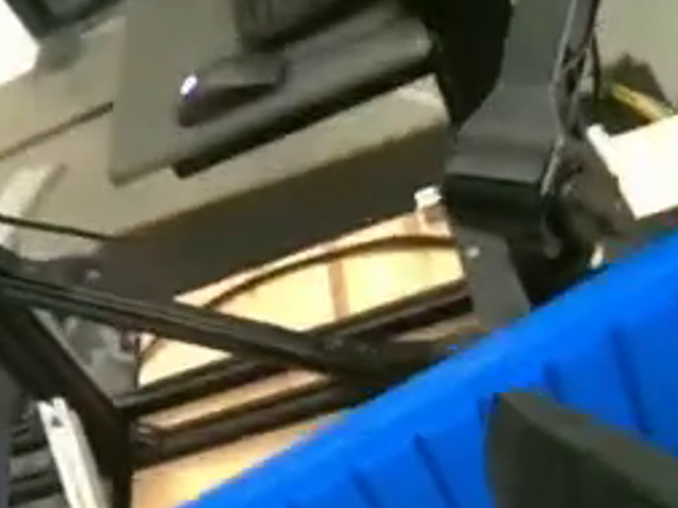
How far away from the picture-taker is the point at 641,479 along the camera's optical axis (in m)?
0.084

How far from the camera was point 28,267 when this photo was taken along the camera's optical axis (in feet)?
1.809

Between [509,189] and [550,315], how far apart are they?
0.111 metres

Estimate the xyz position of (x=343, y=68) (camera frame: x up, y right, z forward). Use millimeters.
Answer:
(177, 0, 854)

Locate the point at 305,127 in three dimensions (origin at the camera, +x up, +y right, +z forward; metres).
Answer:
(0.124, -0.037, 0.871)

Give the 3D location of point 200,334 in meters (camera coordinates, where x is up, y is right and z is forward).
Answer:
(-0.053, -0.092, 0.569)

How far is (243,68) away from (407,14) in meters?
0.165

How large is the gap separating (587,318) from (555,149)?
0.405 ft

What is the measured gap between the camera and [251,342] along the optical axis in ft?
1.909

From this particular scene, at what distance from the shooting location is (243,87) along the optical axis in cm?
86.1

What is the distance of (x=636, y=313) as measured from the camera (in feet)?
1.339

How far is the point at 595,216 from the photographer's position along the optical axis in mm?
535

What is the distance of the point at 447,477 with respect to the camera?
417mm

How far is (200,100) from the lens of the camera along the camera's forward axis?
2.899 feet

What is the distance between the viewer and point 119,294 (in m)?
0.560
